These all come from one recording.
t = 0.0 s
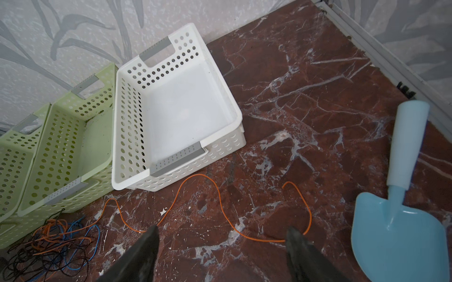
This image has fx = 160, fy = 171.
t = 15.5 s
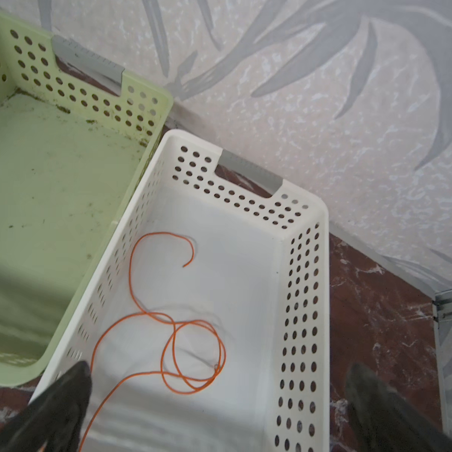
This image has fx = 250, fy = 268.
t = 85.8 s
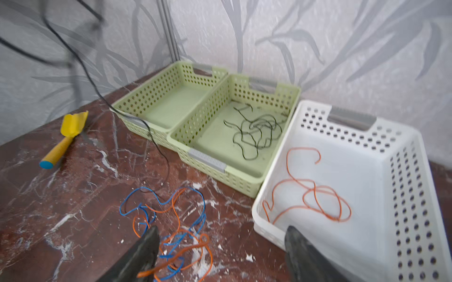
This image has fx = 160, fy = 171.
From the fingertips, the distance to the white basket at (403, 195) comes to 35.4 cm.
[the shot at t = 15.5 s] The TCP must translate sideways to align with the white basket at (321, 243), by 11.8 cm to the right.
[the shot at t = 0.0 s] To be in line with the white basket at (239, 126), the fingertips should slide 2.4 cm to the right.
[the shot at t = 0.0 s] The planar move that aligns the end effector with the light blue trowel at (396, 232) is 18.6 cm to the right and 6.8 cm down.
